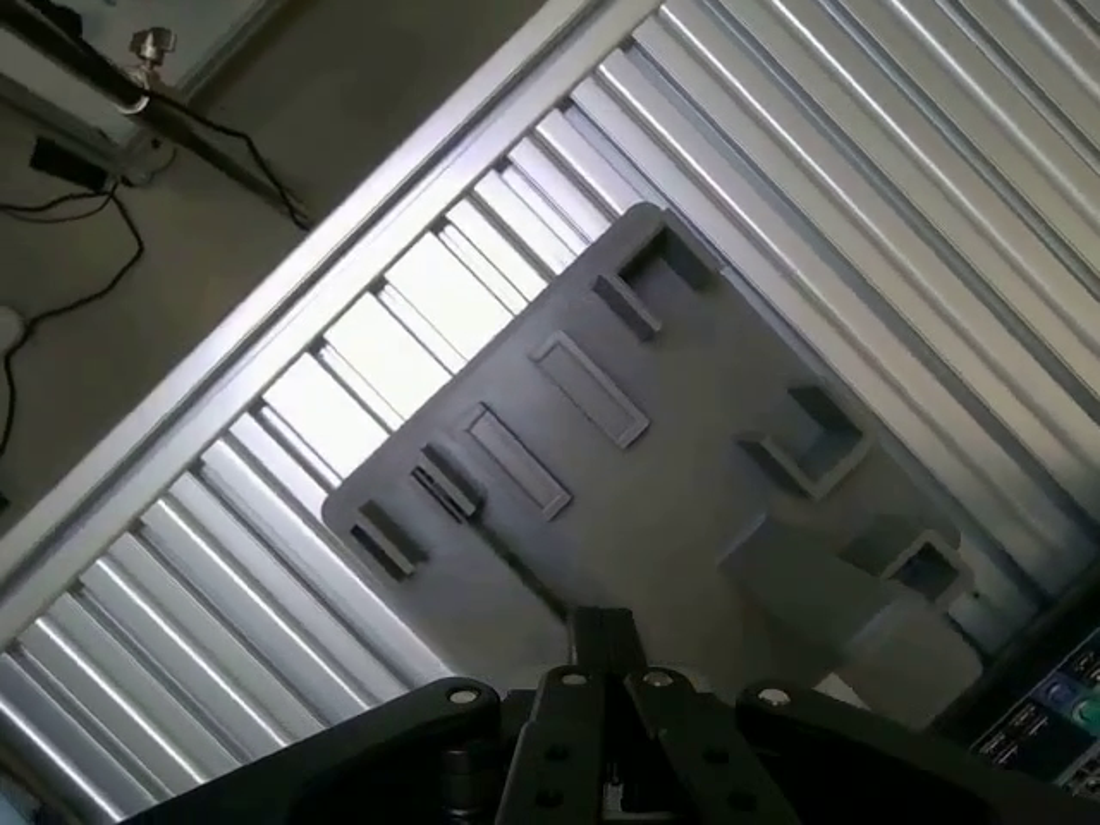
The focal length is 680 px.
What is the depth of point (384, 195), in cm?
30.9
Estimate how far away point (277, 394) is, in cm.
31.2
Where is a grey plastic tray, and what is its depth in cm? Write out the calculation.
Position in the image: (616, 442)
Endpoints: (480, 354), (786, 675)
Span in pixels = √((786 − 480)² + (675 − 354)²) = 443 px
Actual span ≈ 20.2 cm
Distance = focal length × actual span / span in pixels = 680 × 20.2 / 443 = 31.0 cm
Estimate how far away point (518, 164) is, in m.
0.311
